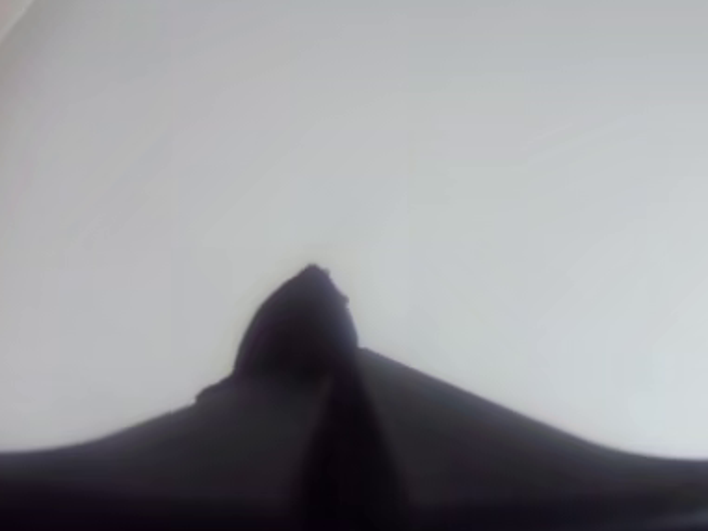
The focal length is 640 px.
estimated depth of point (305,229) ... 72 cm
range to point (563,379) ... 60 cm
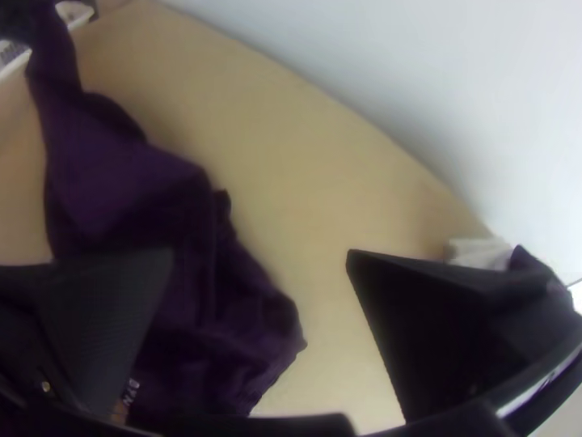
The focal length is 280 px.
estimated depth of point (227,286) ... 27 cm
range to point (92,57) ... 41 cm
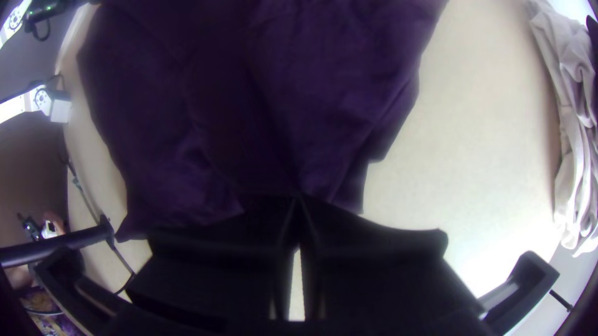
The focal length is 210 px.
estimated depth of point (138,262) ... 21 cm
range to point (134,189) ... 19 cm
